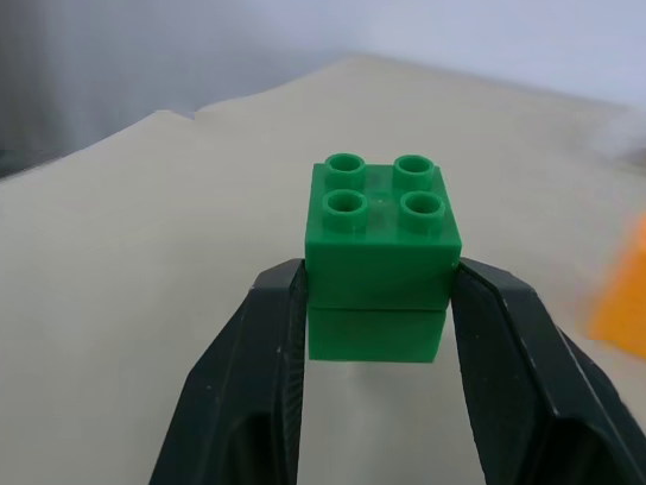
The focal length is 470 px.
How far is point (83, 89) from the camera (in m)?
0.847
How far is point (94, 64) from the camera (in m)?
0.830
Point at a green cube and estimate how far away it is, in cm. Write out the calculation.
Pixel: (382, 239)
Endpoints: (306, 232), (457, 232)
Size in pixels = 457 - 306 = 151 px
Real size: about 3.0 cm
Depth = focal length * real size / size in pixels = 470 * 3.0 / 151 = 9.3 cm
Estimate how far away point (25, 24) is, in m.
0.832
